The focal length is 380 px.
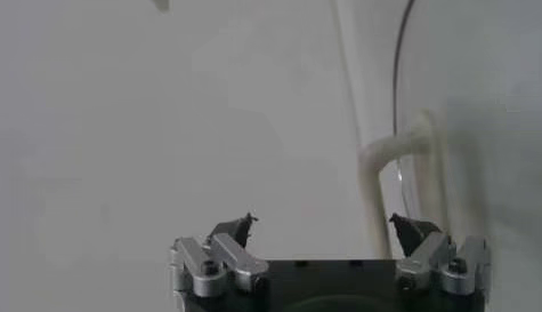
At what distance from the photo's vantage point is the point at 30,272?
555 mm

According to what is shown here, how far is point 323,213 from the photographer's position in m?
0.56

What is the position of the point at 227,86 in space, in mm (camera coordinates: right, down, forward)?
(-63, -102, 555)

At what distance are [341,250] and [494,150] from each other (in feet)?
1.28

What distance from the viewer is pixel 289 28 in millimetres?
551

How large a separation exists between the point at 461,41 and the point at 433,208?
0.14m

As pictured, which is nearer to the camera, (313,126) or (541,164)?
(541,164)

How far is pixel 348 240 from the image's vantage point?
562 mm

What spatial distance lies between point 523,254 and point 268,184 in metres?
0.39

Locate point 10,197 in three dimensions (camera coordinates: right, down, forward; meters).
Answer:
(-0.359, 0.056, 0.552)

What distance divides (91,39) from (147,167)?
0.653ft

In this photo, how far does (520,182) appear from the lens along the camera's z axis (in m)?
0.18

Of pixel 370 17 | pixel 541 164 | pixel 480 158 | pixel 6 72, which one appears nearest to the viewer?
pixel 541 164

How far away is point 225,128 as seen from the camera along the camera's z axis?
1.831 ft

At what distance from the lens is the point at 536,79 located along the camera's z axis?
0.16 metres

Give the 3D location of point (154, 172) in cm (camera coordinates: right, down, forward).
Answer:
(-16.6, 2.2, 55.7)

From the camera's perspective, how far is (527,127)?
17.0cm

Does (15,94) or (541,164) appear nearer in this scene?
(541,164)

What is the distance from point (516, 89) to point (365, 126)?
0.31m

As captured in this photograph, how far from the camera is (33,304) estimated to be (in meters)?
0.56

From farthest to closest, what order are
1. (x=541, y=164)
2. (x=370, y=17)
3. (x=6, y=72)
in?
(x=6, y=72) → (x=370, y=17) → (x=541, y=164)

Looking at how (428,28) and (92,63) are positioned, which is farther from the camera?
(92,63)
